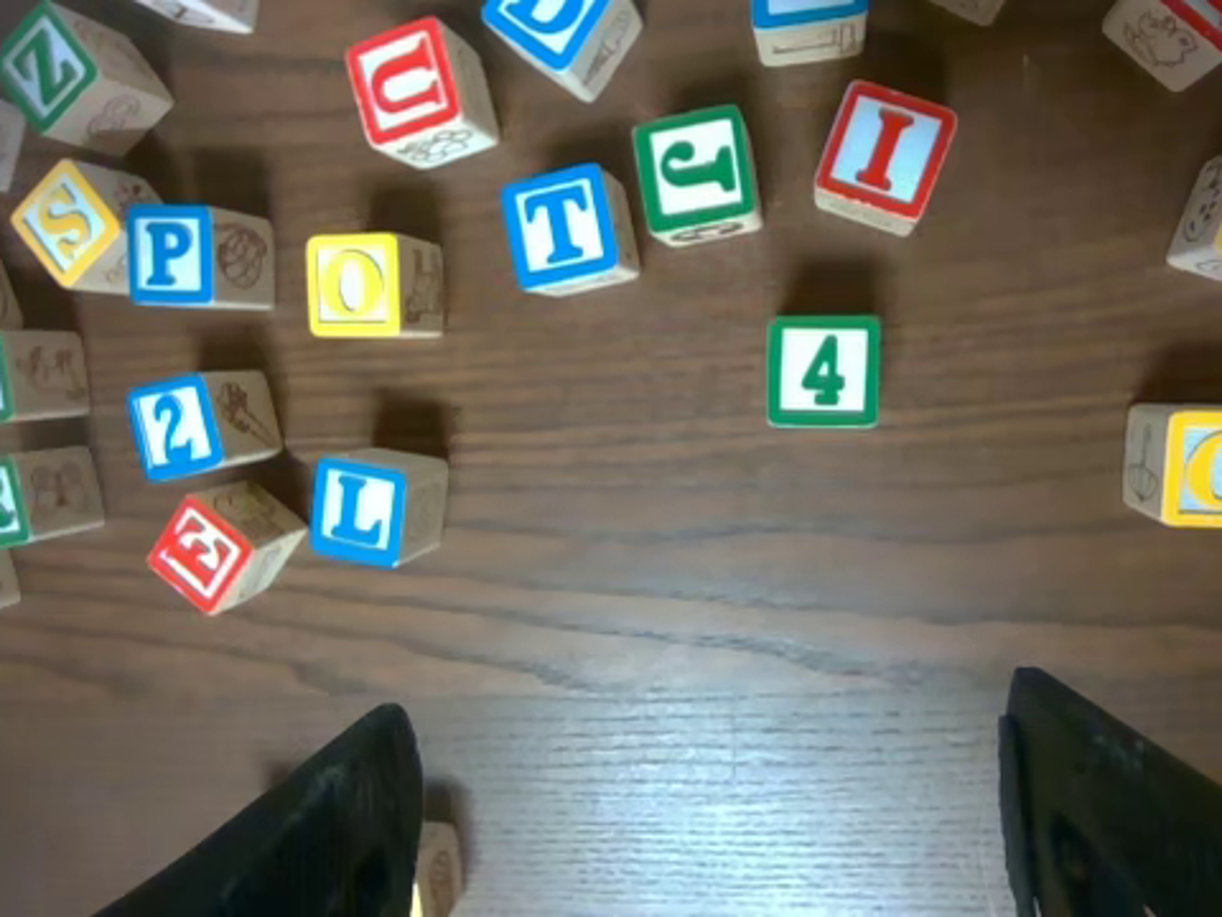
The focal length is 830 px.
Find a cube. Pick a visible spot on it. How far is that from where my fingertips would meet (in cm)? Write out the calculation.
Where the fingertips would meet: at (685, 758), depth ≈ 9.5 cm
Cube: at (1207, 454), depth ≈ 21.1 cm
Forward = object depth - fingertip depth = 21.1 - 9.5 = 11.6 cm
Right of the fingertips ≈ 13.4 cm
Down from the fingertips ≈ -3.5 cm
Straight-line distance = sqrt(forward^2 + right^2 + down^2) = sqrt(11.6^2 + 13.4^2 + (-3.5)^2) = 18.1 cm
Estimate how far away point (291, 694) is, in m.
0.300
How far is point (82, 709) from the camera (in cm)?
31.6
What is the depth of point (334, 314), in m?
0.247
